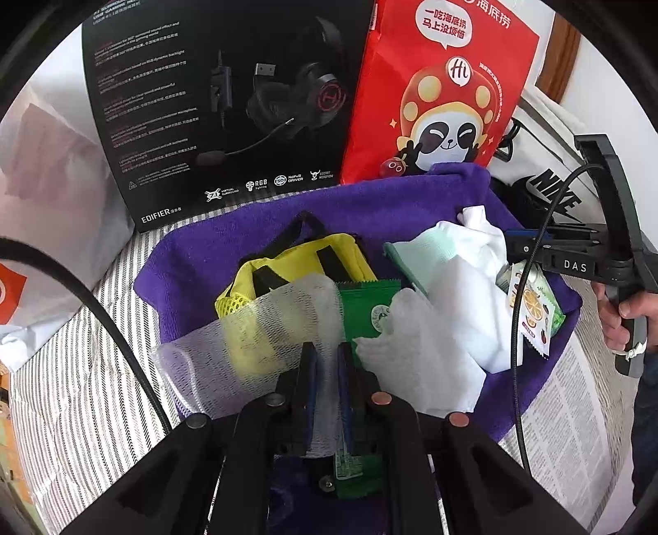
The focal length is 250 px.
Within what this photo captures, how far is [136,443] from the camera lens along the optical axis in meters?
0.10

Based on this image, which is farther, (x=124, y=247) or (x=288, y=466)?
(x=124, y=247)

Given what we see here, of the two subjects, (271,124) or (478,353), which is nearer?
(478,353)

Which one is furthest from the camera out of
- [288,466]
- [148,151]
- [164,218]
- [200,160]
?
[164,218]

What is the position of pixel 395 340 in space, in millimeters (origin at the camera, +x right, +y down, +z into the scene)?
(35, 27, 119)

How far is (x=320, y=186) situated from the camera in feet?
0.79

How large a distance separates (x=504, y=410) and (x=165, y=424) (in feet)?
0.73

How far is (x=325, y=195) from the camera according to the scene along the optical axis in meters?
0.18

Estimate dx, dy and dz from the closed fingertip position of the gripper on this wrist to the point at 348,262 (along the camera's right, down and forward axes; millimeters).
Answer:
(15, -49, 27)

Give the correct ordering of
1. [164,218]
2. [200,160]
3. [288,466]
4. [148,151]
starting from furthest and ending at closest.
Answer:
[164,218], [200,160], [148,151], [288,466]

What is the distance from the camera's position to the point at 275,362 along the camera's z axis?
11.9cm

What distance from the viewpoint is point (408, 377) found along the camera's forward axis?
0.11 metres

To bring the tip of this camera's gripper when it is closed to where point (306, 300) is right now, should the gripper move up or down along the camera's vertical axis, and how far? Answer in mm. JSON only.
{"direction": "up", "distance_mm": 27}

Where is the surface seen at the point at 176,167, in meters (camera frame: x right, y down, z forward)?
(-0.116, -0.093, 0.157)

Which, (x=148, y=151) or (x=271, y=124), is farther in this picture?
(x=271, y=124)

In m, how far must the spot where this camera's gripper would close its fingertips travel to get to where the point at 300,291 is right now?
0.04

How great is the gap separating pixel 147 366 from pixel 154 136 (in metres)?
0.16

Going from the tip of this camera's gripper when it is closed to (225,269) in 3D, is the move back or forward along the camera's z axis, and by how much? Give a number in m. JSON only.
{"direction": "forward", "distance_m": 0.028}

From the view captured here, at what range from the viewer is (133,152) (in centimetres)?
12.7

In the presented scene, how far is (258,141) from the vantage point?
173 millimetres

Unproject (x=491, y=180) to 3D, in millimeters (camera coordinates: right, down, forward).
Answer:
(247, -156, 292)

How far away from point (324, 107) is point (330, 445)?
227mm

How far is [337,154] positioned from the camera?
214 mm

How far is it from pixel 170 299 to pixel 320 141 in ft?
0.57

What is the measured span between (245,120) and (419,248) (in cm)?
16.9

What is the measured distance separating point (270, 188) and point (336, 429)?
0.20 metres

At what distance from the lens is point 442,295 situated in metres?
0.14
